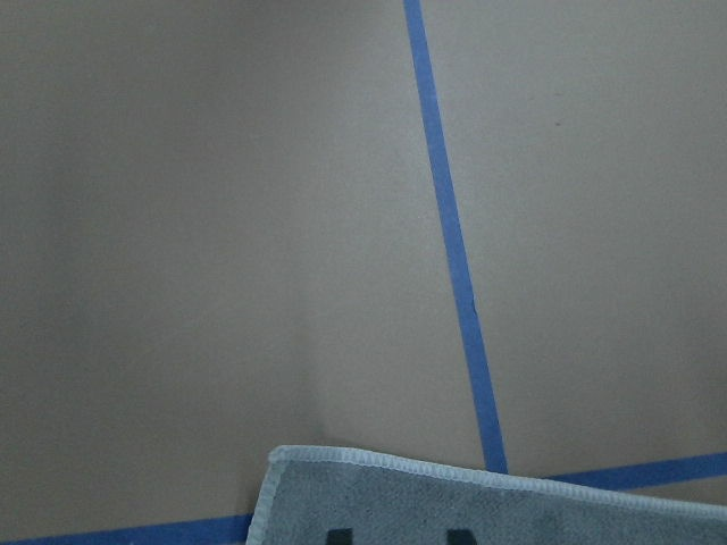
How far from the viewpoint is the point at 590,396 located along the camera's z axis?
0.823 feet

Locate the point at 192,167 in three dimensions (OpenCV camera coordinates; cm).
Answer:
(-8.5, -5.3, 26.2)

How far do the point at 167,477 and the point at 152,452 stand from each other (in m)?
0.012

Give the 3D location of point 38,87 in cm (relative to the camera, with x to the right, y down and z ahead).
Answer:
(-16.4, -9.4, 26.4)

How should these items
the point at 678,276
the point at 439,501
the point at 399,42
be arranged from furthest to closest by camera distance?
the point at 399,42
the point at 678,276
the point at 439,501

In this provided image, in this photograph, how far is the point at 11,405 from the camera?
21.6cm

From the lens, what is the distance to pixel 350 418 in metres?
0.232

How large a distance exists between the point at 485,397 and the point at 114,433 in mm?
162

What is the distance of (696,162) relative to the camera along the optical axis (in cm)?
30.6

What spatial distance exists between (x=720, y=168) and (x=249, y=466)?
306 millimetres

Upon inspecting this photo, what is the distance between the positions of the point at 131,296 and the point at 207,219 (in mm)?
50

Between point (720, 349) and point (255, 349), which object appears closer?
point (255, 349)

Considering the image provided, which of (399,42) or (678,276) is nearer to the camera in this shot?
(678,276)

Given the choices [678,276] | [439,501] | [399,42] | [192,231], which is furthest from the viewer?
[399,42]

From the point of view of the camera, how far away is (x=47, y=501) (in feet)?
0.676

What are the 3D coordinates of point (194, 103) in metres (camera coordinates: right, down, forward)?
(-0.088, -0.089, 0.274)

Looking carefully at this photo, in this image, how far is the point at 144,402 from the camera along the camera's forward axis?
22.3 centimetres

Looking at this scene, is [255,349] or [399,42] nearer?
[255,349]

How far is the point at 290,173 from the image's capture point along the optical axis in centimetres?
26.8

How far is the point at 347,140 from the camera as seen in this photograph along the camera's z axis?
0.279 metres

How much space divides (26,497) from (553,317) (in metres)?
0.243

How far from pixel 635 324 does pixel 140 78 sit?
28.4cm

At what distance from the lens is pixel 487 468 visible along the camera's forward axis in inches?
9.19
